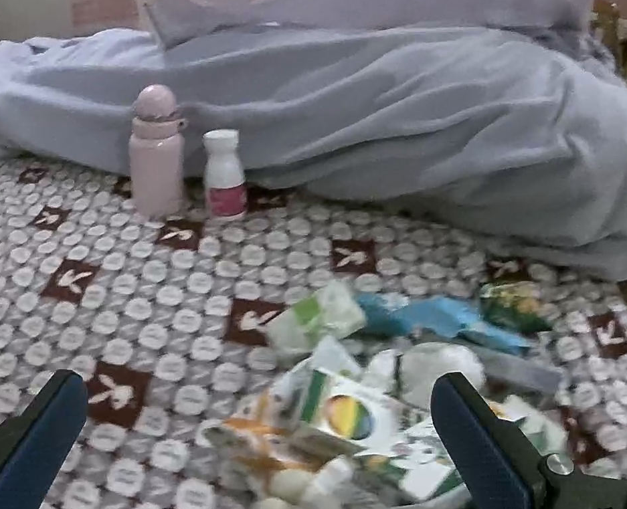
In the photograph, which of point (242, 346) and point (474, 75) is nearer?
point (242, 346)

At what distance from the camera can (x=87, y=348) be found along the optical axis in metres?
0.311

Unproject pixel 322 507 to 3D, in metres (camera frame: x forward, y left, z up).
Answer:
(0.188, -0.008, -0.132)

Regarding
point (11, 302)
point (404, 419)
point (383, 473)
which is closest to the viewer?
point (383, 473)

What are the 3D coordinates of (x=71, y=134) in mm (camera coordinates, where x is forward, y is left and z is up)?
(530, 362, 187)

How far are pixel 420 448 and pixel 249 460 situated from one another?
106 mm

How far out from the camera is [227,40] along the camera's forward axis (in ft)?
1.661

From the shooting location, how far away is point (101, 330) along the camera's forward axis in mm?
331

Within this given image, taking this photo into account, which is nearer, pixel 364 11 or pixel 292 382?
pixel 292 382

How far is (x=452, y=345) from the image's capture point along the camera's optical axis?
256mm

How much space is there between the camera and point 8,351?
28.5 cm

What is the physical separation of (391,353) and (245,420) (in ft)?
0.382

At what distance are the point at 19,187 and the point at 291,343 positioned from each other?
0.526 metres

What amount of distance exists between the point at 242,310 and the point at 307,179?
0.629 feet

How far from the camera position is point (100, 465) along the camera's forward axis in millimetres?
226

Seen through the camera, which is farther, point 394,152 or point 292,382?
point 394,152

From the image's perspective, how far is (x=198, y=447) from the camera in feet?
0.837

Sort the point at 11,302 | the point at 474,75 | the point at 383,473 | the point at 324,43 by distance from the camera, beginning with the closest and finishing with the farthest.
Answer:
the point at 383,473
the point at 11,302
the point at 474,75
the point at 324,43

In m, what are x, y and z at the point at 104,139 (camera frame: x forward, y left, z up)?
(0.526, 0.298, 0.170)

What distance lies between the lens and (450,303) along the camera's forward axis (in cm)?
29.5

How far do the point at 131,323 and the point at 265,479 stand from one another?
199 mm

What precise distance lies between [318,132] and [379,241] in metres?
0.143

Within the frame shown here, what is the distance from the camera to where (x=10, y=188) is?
524mm
